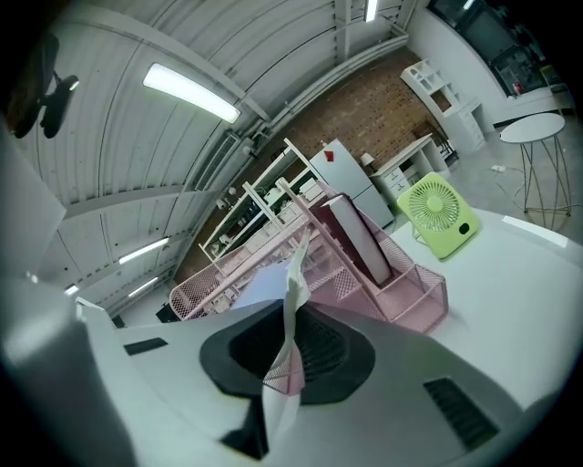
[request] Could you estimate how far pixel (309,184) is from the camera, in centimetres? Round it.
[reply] 194 centimetres
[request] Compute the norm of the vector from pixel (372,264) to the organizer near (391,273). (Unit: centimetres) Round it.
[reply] 6 centimetres
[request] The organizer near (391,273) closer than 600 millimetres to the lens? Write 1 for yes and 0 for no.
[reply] 1
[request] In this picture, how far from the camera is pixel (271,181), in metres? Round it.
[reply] 2.63 metres
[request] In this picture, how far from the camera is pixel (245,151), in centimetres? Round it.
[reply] 209 centimetres
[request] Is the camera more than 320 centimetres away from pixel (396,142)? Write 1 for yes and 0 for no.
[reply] 0
